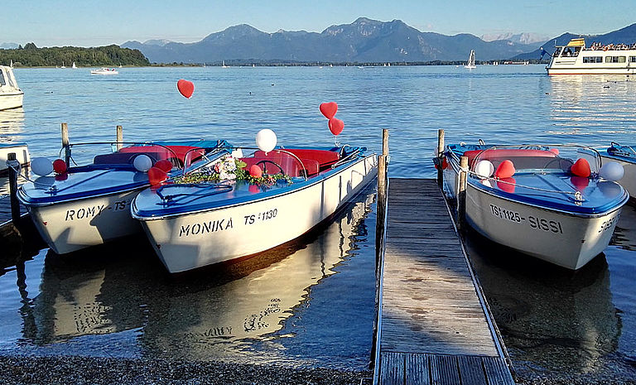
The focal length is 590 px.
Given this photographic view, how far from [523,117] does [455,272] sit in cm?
3266

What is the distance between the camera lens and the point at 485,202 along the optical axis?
1048 centimetres

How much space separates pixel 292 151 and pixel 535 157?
5277 mm

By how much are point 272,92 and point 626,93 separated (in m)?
37.8

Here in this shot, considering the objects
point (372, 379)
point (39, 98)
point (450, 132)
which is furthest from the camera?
point (39, 98)

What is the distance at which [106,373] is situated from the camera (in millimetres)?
6254

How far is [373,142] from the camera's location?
27766 millimetres

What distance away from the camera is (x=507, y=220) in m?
9.99

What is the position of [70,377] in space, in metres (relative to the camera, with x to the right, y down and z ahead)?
(-2.56, 1.92, 6.15)

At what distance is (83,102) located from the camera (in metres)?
54.1

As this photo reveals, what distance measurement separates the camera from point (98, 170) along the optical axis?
1187 cm

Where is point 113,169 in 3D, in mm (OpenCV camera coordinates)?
(-4104, -466, 11922)

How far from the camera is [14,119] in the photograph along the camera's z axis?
3656 centimetres

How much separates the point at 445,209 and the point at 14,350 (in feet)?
26.0

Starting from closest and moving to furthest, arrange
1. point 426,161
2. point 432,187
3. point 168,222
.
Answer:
point 168,222 < point 432,187 < point 426,161

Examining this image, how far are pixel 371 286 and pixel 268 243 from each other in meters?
2.02

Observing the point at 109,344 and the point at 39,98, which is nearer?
the point at 109,344

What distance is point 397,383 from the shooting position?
560 centimetres

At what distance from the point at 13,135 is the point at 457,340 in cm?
2911

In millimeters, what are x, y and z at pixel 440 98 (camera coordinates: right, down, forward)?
(11646, -8862, 56156)

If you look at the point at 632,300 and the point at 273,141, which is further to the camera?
the point at 273,141

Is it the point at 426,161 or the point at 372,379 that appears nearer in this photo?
the point at 372,379

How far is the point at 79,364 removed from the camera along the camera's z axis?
6434 mm
